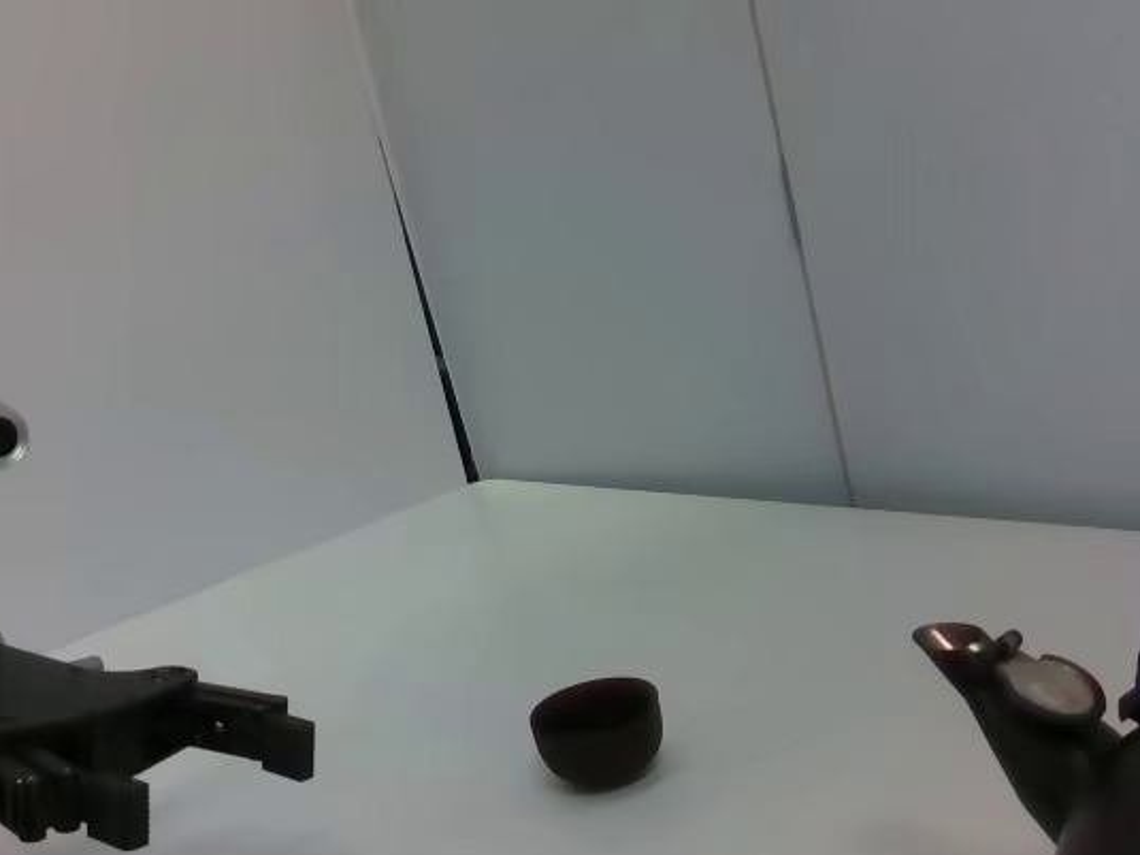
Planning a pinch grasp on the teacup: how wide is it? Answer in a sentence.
Edge to edge, the teacup spans 4.9 cm.
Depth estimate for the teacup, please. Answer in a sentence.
The estimated depth of the teacup from the camera is 49.5 cm.
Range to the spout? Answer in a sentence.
Measured from the camera, the spout is 31.4 cm away.
